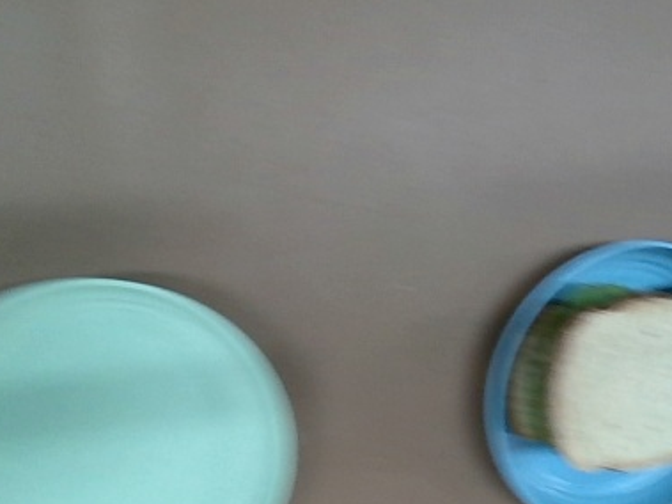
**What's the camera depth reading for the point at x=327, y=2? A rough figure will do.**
387 millimetres

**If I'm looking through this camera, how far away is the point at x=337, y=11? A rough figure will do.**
389 millimetres

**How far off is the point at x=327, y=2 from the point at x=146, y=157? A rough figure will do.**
130 millimetres

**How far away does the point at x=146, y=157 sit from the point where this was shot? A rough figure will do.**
381 millimetres

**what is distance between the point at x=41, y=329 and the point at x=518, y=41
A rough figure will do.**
312 millimetres

